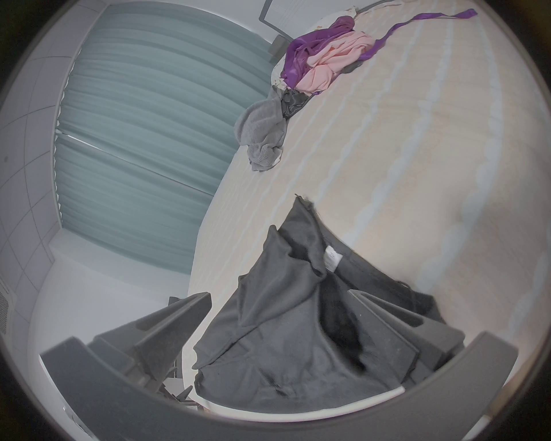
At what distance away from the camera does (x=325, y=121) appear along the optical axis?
23.4 centimetres

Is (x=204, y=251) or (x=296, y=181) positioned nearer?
(x=296, y=181)

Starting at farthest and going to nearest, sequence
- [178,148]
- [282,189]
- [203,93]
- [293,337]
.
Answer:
[178,148]
[203,93]
[282,189]
[293,337]

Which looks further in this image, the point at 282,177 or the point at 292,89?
the point at 292,89

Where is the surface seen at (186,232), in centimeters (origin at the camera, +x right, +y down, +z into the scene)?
(-119.5, 16.0, 183.1)

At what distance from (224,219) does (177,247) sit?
1850 millimetres

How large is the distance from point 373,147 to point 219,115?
60.05 inches

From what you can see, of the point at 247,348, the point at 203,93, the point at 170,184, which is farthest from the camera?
the point at 170,184

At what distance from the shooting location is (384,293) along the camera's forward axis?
8.9 cm

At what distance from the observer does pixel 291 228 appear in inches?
8.05

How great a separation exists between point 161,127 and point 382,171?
5.723ft

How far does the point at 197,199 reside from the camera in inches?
63.79

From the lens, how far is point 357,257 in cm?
12.4

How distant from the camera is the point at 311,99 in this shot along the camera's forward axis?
320mm

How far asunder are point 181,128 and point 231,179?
983mm

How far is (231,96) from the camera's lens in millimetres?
1099

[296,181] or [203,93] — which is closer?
[296,181]

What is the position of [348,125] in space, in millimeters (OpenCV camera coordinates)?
(107, -139, 181)

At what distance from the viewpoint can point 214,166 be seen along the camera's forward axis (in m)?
1.460

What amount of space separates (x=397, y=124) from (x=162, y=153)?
1.780m

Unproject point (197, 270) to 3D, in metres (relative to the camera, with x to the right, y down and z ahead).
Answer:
(-0.476, 0.298, 0.817)

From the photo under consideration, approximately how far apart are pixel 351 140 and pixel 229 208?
51.1cm

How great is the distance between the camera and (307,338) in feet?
0.378
